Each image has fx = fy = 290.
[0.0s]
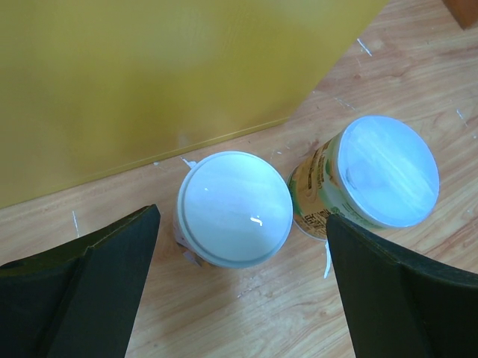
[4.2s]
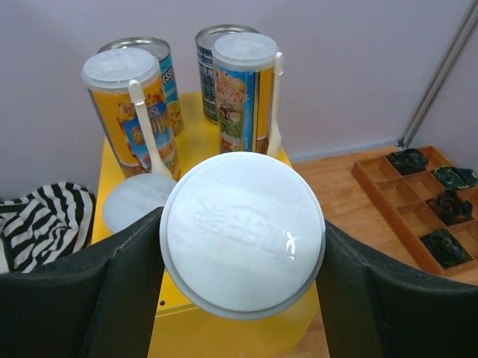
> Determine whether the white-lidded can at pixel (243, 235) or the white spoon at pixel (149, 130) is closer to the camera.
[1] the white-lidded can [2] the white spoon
[1]
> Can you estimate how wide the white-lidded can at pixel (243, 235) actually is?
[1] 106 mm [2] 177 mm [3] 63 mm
[3]
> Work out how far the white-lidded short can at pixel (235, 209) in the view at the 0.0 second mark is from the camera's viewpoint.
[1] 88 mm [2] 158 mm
[2]
